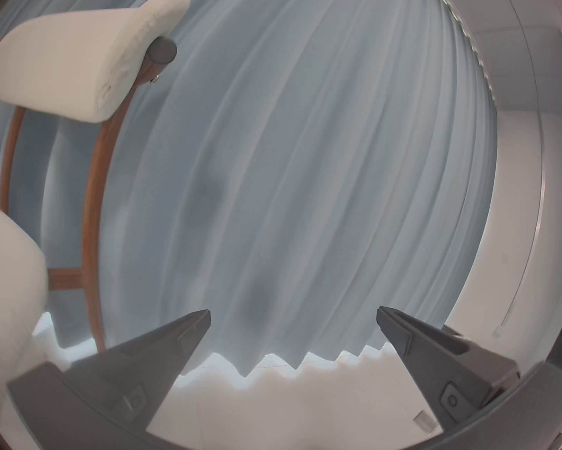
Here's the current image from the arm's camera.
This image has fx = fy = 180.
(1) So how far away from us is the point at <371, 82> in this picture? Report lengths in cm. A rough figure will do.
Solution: It's about 38 cm away.
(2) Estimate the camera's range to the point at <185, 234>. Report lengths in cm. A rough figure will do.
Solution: It's about 36 cm away.
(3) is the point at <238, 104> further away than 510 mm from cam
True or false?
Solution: false
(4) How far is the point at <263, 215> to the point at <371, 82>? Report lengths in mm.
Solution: My estimate is 475 mm.
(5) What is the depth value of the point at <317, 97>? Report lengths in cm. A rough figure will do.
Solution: I'd say 39 cm.
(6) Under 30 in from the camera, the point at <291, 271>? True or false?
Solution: true
